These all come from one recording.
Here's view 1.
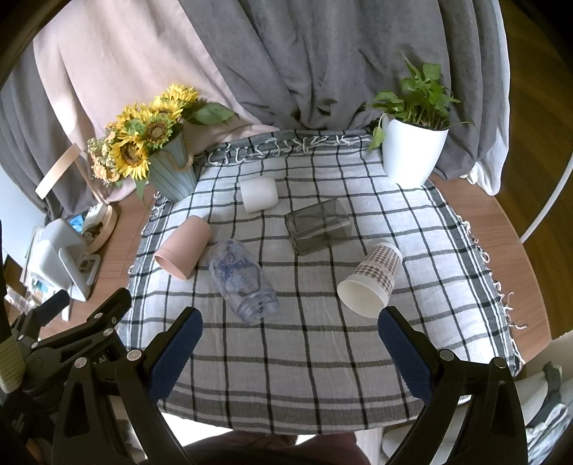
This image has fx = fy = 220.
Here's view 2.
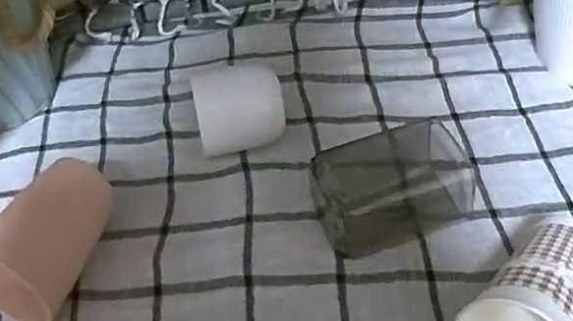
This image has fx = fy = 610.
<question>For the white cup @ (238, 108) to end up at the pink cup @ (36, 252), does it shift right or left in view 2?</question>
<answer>Left.</answer>
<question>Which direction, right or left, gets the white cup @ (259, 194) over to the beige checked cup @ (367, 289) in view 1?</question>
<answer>Right.</answer>
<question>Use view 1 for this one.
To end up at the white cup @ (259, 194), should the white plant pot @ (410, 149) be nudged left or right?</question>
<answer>Left.</answer>
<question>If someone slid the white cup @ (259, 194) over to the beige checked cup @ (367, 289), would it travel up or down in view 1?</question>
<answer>Down.</answer>
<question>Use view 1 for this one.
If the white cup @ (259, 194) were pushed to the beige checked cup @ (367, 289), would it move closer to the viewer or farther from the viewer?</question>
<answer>Closer.</answer>
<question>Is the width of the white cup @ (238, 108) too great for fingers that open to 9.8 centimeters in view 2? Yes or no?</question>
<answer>No.</answer>
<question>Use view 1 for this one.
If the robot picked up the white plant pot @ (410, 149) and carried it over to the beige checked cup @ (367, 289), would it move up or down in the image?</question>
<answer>Down.</answer>
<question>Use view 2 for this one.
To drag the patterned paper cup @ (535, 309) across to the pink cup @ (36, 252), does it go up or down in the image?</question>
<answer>Up.</answer>
